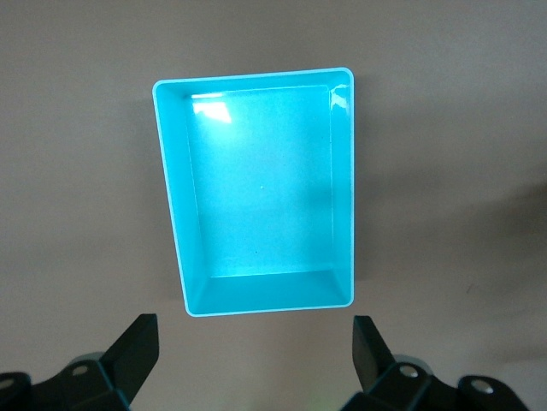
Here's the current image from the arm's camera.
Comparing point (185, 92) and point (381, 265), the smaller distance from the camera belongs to point (185, 92).
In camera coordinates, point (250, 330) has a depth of sixty centimetres.
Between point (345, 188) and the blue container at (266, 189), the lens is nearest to point (345, 188).
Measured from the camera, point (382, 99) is fifty centimetres away.
